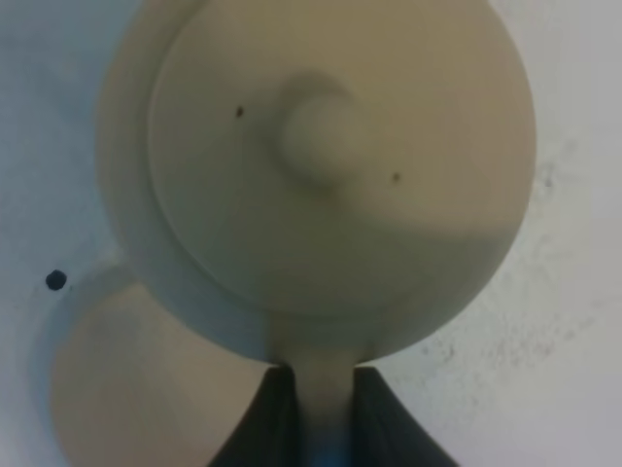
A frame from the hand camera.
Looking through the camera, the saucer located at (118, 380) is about 21.7 centimetres away.
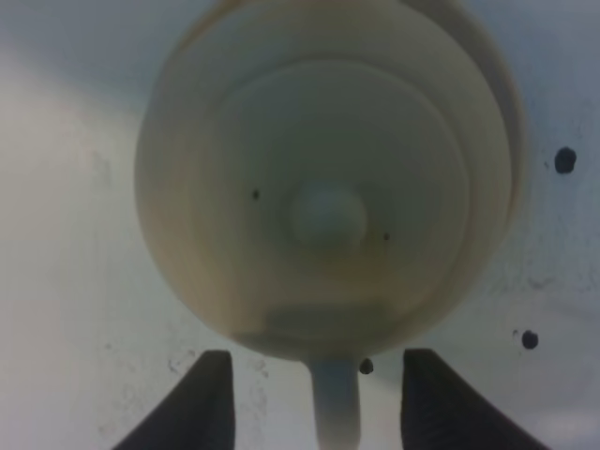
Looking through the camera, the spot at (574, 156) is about 17.7 centimetres away.
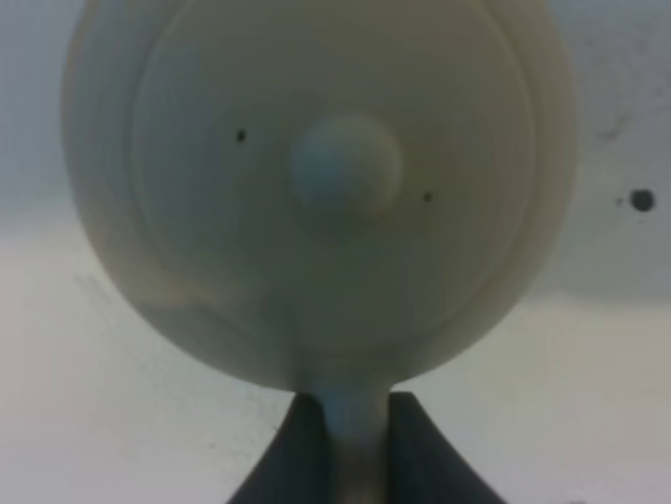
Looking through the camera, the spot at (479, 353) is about 18.5 centimetres away.
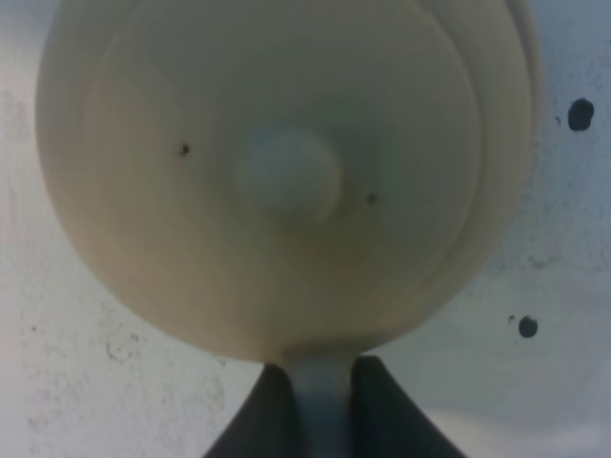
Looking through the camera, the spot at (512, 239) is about 16.1 centimetres away.
